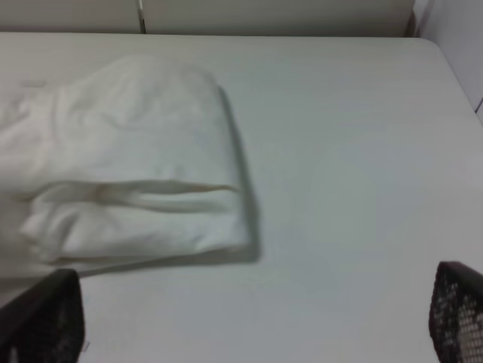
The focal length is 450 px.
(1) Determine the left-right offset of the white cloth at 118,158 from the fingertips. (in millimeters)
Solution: 124 mm left
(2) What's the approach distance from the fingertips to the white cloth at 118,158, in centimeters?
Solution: approx. 32.9 cm
